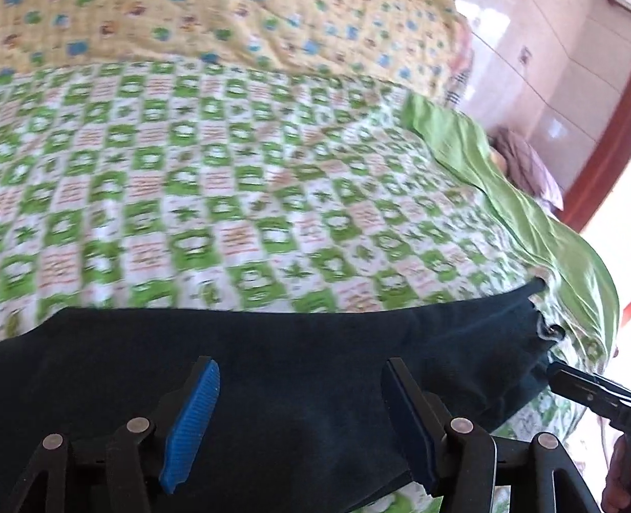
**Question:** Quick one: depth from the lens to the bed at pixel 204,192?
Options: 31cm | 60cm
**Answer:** 31cm

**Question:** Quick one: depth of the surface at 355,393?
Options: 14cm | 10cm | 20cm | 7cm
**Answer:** 20cm

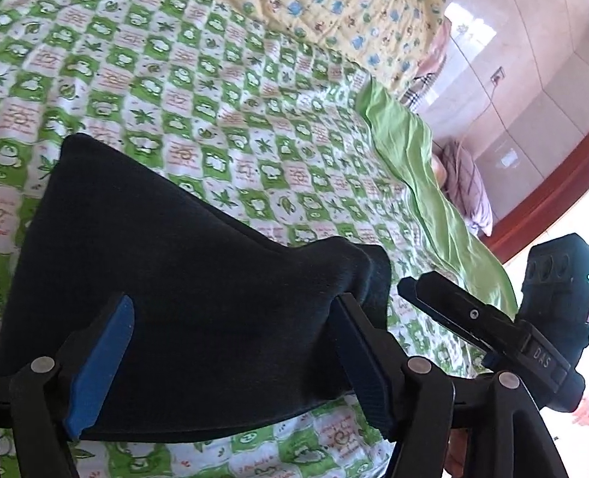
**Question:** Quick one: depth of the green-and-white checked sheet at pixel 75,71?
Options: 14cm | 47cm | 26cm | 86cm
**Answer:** 26cm

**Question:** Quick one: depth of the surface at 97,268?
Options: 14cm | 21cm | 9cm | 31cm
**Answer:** 14cm

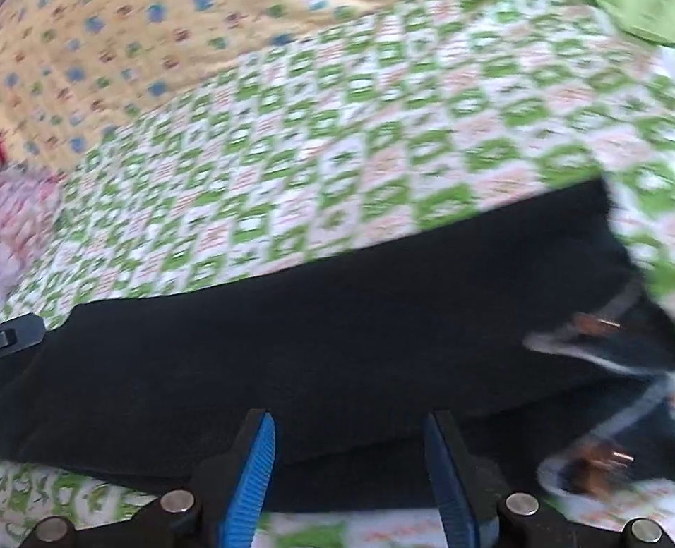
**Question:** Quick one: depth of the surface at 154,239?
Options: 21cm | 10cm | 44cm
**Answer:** 44cm

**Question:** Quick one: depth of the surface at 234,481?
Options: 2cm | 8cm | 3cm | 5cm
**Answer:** 8cm

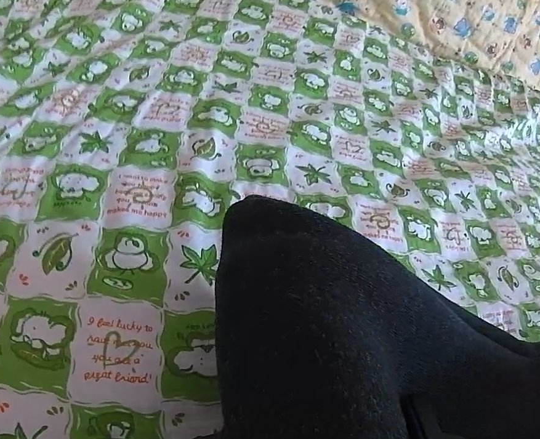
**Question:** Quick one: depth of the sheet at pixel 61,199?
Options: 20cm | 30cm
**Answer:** 20cm

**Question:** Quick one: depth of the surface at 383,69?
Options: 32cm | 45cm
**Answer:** 45cm

